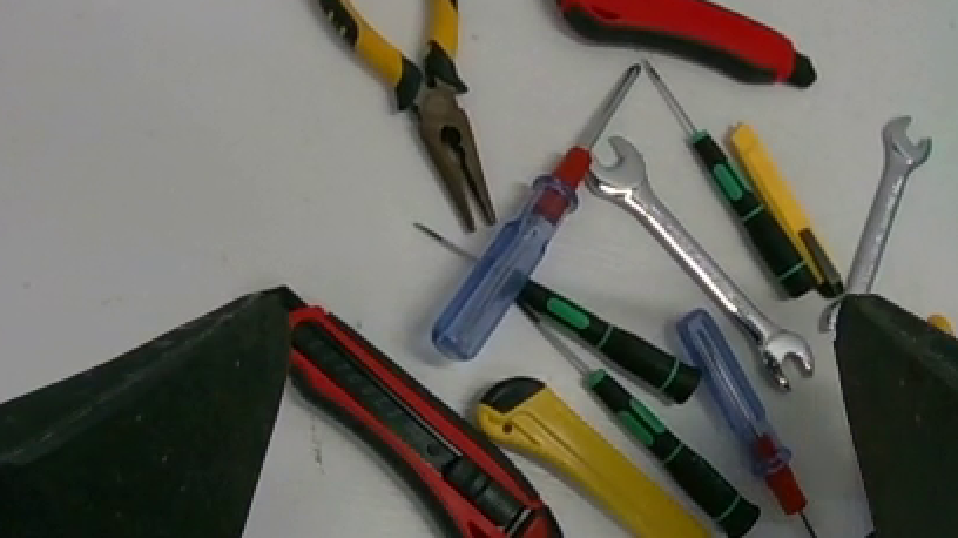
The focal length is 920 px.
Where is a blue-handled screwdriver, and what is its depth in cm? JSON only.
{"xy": [707, 346], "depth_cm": 43.1}
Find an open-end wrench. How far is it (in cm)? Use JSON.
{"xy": [618, 182], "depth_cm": 44.8}
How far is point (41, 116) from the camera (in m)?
0.37
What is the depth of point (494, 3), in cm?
46.0
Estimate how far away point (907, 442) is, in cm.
11.8
